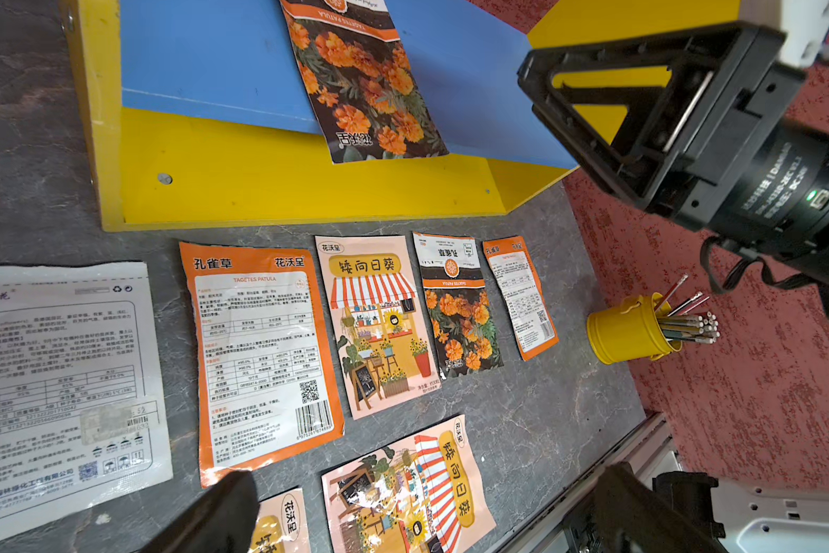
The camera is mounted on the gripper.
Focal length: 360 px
Along the gripper's pointing direction, how far is the fingertip plane from the white packet at <42, 397>? Tell me briefly. The white packet at <42, 397>: 0.099 m.
side-to-side offset of the white packet at <42, 397> from fingertips
Tell me briefly. Close to 0.229 m left.
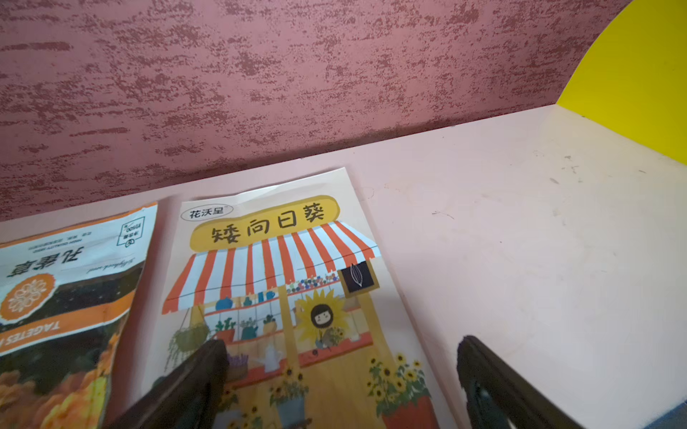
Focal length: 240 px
Along the gripper's pointing direction, how far is the fingertip plane from the seed bag at <282, 297>? Tell me briefly. The seed bag at <282, 297>: 0.026 m.
side-to-side offset of the seed bag at <282, 297> from fingertips
Tell me briefly. Close to 0.029 m left.
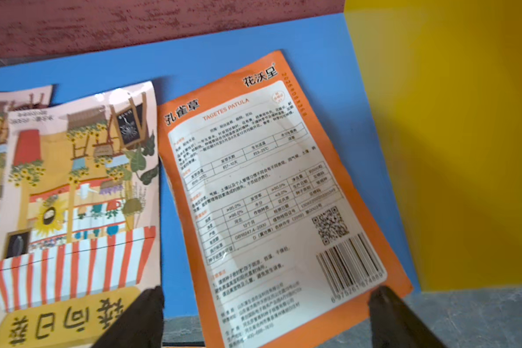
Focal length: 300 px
Along the gripper's pointing direction, how far is the fingertip plane from the orange seed bag at <270, 189>? Tell me briefly. The orange seed bag at <270, 189>: 0.091 m.
side-to-side offset of the orange seed bag at <270, 189> from fingertips
Tell me briefly. Close to 0.004 m right.
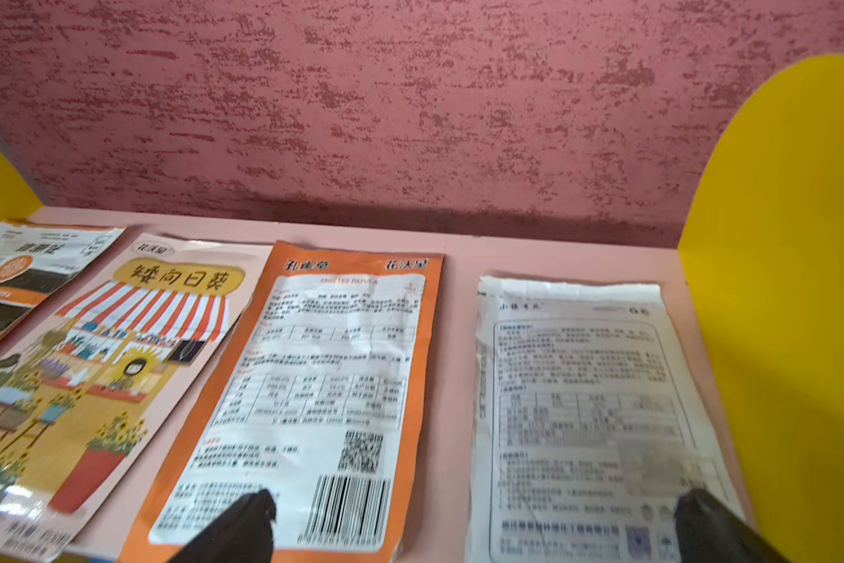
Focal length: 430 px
Along the gripper's pointing direction, how far is the fingertip plane from the orange-bordered bag at <320, 403>? Tell me briefly. The orange-bordered bag at <320, 403>: 0.090 m.
side-to-side offset of the white seed bag at <584, 428> from fingertips
Tell me briefly. Close to 0.051 m right.
